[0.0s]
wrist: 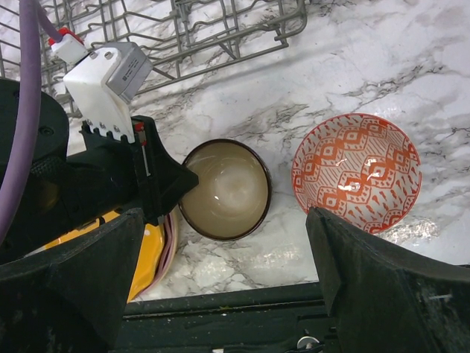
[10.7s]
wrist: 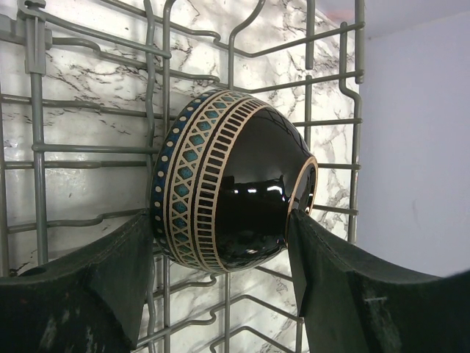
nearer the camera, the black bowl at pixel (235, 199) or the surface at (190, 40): the black bowl at pixel (235, 199)
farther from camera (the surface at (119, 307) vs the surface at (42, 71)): the surface at (42, 71)
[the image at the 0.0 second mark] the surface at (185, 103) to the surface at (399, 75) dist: 0.263m
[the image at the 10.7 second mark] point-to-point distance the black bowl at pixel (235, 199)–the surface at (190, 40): 0.133m
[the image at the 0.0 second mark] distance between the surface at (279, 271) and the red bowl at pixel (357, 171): 0.154m
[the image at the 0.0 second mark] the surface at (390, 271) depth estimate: 0.073m
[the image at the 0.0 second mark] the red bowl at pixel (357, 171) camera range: 0.321m
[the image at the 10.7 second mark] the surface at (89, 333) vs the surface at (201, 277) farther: the surface at (201, 277)
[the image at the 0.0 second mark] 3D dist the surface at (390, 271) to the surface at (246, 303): 0.340m
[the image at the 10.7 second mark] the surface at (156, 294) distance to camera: 0.190m
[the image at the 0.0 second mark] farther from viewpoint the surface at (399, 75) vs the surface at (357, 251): the surface at (399, 75)
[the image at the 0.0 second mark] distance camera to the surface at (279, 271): 0.362m
